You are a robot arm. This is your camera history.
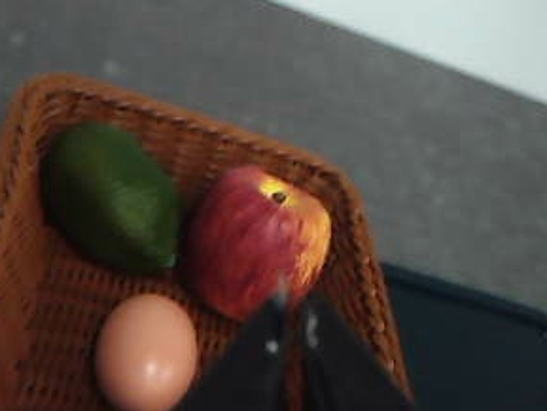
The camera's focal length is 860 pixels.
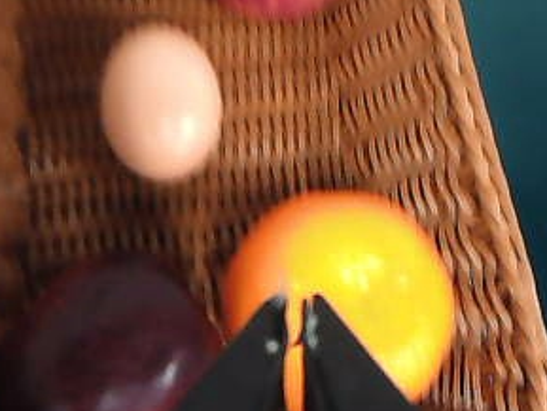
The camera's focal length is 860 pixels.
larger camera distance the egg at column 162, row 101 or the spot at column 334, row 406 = egg at column 162, row 101
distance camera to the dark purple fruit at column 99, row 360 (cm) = 24.8
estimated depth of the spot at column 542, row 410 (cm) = 28.7
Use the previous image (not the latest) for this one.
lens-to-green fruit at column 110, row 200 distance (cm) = 40.9
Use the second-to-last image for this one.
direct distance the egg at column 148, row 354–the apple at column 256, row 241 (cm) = 7.6
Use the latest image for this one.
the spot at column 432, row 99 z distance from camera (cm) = 32.3
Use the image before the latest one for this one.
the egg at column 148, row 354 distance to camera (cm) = 36.5
